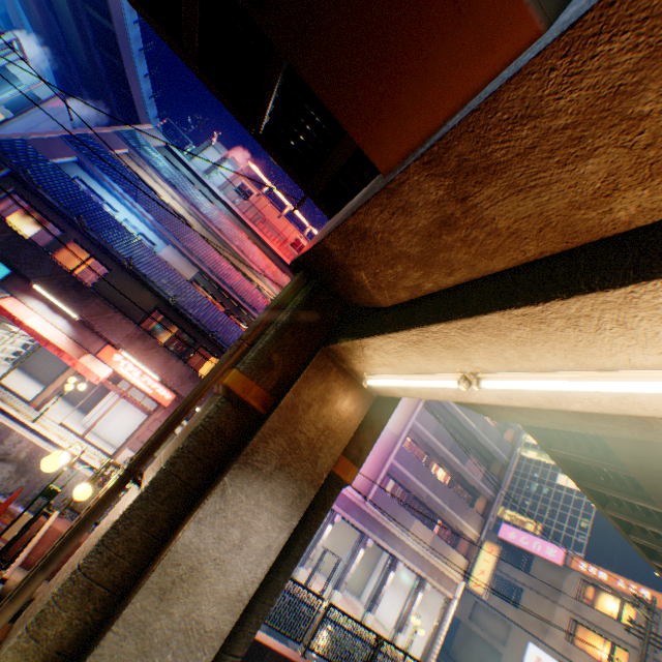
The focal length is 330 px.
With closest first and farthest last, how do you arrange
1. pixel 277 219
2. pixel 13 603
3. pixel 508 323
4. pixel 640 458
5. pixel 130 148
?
pixel 508 323, pixel 13 603, pixel 640 458, pixel 130 148, pixel 277 219

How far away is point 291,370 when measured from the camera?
6219 millimetres

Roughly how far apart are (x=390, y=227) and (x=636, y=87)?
2222mm

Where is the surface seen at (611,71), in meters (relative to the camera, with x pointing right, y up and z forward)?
(1.64, 1.51, 1.93)

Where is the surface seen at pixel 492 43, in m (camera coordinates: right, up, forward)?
(1.36, 2.41, 2.78)

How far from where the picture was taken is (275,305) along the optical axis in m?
6.67

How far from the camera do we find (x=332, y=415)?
6133 mm

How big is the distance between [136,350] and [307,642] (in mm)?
13265

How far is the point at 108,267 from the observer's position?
16.8 meters

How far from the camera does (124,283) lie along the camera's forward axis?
17.0m

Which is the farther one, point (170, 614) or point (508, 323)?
point (170, 614)

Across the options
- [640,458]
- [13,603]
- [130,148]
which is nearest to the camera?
[13,603]

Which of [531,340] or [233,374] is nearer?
[531,340]

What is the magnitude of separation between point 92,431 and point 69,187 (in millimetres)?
12522

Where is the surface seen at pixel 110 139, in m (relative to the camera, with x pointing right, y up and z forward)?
(-13.14, 11.41, 19.69)

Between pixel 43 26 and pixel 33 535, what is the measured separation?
48.5 m

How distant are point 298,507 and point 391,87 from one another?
20.0ft

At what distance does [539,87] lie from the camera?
7.10ft

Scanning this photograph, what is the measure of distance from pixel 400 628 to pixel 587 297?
88.9 ft

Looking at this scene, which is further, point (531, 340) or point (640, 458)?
point (640, 458)

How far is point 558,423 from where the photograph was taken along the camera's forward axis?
4891 mm

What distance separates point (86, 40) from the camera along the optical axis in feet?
103

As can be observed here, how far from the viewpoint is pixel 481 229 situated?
3.19 meters
